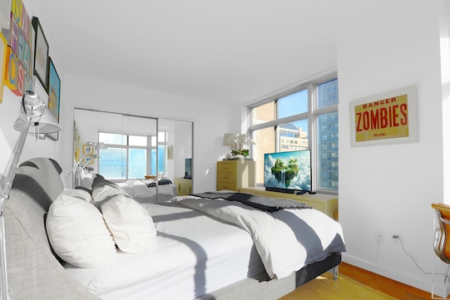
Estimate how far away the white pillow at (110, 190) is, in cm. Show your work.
Endpoints: (93, 204), (126, 191)
True size ≈ 25.0 cm
Apparent size = √((126 - 93)² + (204 - 191)²) = 35 px
Focal length ≈ 240 px
Depth = focal length · true size / apparent size = 240 · 25.0 / 35 = 171.4 cm
